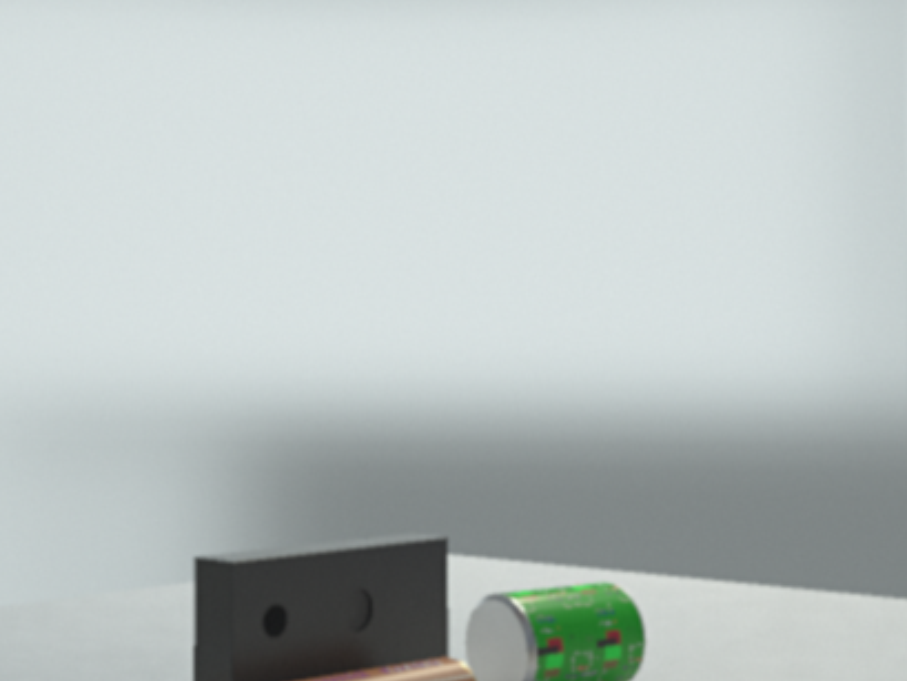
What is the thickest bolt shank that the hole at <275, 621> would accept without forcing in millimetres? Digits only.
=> 19
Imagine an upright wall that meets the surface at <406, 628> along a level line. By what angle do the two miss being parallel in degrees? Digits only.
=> 0
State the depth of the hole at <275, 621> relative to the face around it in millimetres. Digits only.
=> 18
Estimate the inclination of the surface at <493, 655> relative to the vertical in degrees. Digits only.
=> 0
